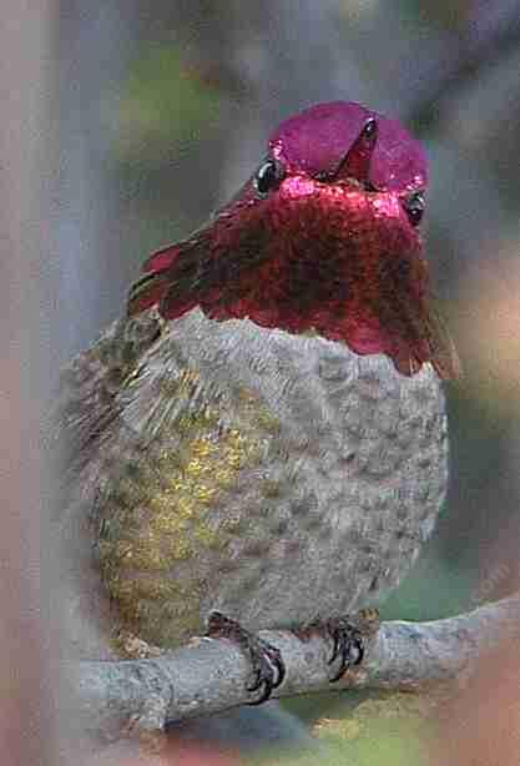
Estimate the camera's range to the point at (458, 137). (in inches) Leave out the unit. 8.6
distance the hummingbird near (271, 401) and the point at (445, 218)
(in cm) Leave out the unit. 3.0
